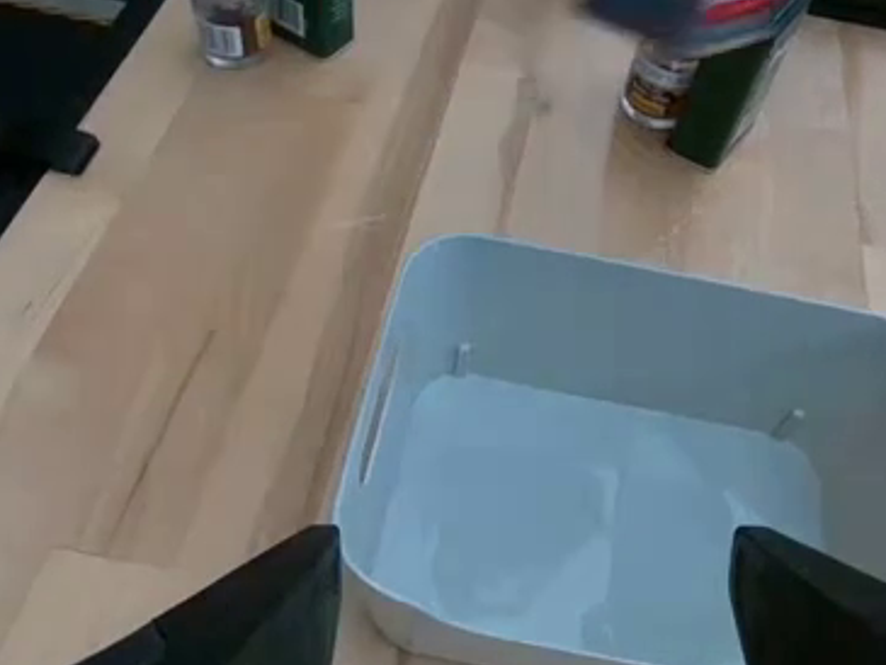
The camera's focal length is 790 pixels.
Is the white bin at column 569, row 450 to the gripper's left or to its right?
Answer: right
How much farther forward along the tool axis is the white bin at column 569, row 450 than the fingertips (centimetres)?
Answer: 21.2 centimetres
